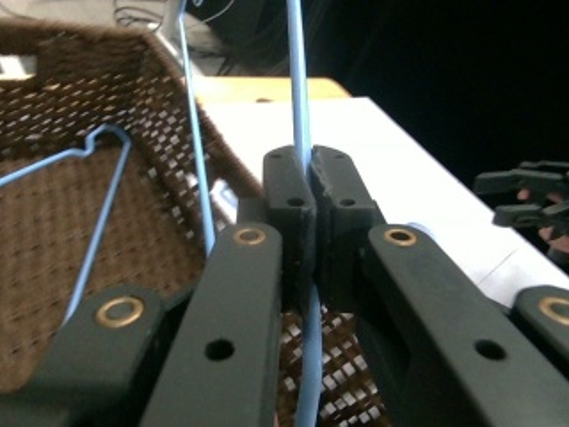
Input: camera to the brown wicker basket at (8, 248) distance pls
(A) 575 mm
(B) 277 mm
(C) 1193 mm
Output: B
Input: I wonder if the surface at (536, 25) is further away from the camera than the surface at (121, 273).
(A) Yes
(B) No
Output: A
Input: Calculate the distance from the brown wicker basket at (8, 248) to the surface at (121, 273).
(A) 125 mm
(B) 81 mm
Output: B
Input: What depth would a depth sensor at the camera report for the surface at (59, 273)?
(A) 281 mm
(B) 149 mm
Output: A
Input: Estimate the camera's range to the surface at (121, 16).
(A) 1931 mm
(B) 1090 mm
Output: A
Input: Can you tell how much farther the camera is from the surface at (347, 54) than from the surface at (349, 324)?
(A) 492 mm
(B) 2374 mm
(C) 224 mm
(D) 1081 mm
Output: D
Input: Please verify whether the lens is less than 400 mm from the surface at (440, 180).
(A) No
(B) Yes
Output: A
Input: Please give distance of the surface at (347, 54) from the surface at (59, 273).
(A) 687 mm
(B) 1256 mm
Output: B
